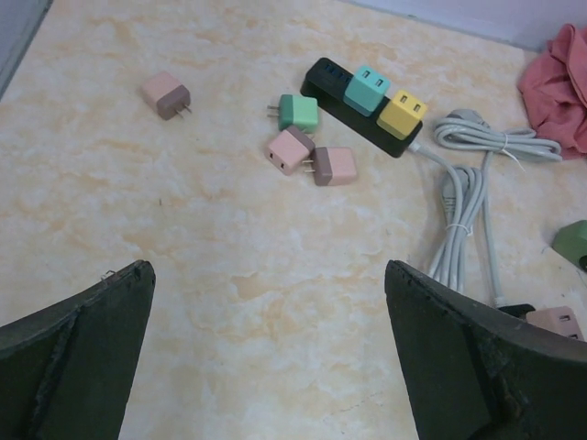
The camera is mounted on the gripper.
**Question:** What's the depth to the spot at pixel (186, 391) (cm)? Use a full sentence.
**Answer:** The camera depth at the spot at pixel (186, 391) is 36.9 cm.

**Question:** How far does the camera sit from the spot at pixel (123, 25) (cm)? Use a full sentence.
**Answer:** The range from the camera to the spot at pixel (123, 25) is 50.8 cm.

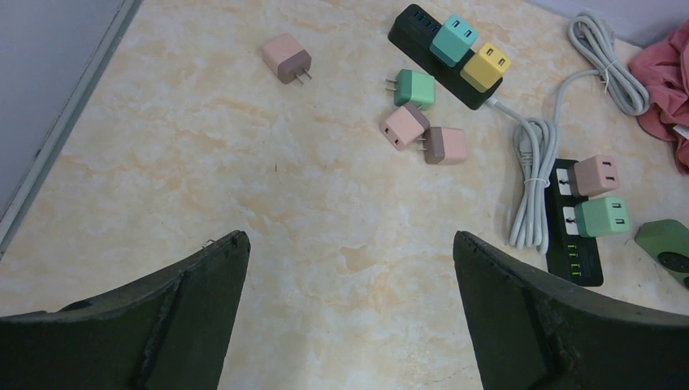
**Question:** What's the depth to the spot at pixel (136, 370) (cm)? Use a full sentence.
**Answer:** The camera depth at the spot at pixel (136, 370) is 7.2 cm.

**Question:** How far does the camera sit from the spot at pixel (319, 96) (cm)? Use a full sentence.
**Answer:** The range from the camera to the spot at pixel (319, 96) is 43.0 cm.

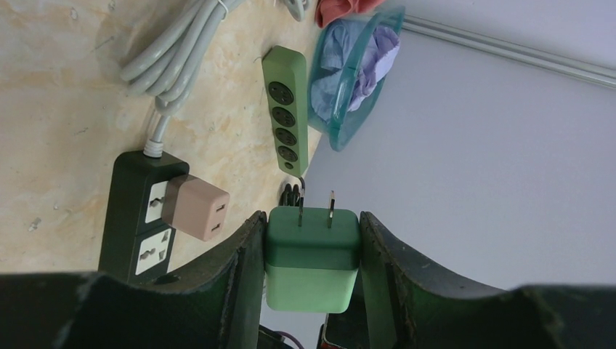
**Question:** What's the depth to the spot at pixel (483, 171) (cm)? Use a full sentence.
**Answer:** The camera depth at the spot at pixel (483, 171) is 76.4 cm.

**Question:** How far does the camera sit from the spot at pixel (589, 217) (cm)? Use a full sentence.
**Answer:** The range from the camera to the spot at pixel (589, 217) is 70.9 cm.

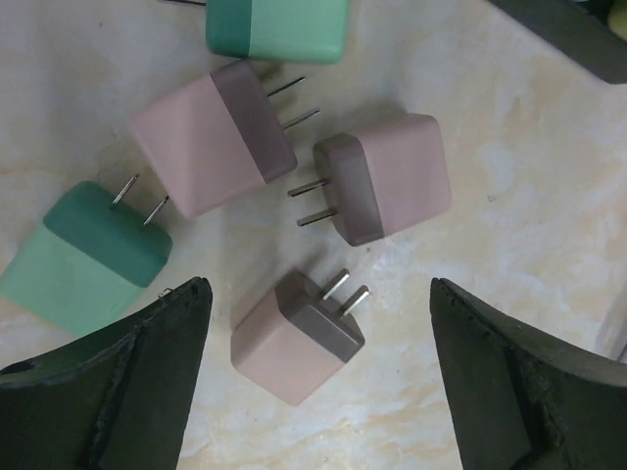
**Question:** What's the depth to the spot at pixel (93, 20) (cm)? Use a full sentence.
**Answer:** The camera depth at the spot at pixel (93, 20) is 14.7 cm.

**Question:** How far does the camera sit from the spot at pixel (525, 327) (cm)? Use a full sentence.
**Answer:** The range from the camera to the spot at pixel (525, 327) is 9.9 cm.

